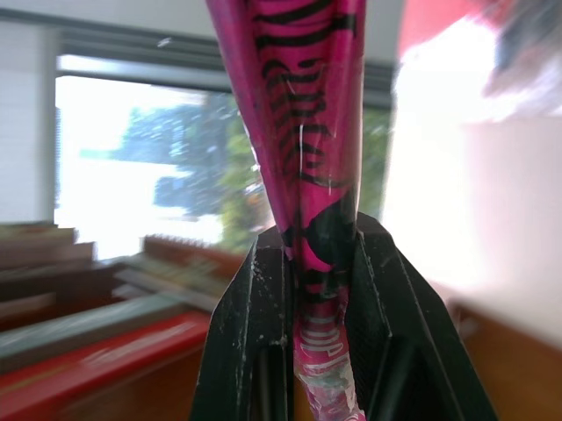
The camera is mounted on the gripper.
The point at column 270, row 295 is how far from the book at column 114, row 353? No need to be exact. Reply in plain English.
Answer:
A string stretched from the book at column 114, row 353 to the point at column 270, row 295 would measure 7 inches.
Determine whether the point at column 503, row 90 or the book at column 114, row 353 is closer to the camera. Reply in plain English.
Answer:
Between the point at column 503, row 90 and the book at column 114, row 353, the one more in the foreground is the book at column 114, row 353.
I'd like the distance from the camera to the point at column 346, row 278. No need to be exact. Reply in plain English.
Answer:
The distance from the camera to the point at column 346, row 278 is 3 inches.
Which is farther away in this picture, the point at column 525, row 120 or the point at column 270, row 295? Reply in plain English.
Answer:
Seen from the camera, of the point at column 525, row 120 and the point at column 270, row 295 the further one is the point at column 525, row 120.
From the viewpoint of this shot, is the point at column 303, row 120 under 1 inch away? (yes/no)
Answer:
No
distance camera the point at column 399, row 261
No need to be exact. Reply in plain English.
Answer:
Measured from the camera, the point at column 399, row 261 is 3 inches away.
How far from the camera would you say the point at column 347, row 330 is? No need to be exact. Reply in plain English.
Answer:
Seen from the camera, the point at column 347, row 330 lies at a depth of 3 inches.
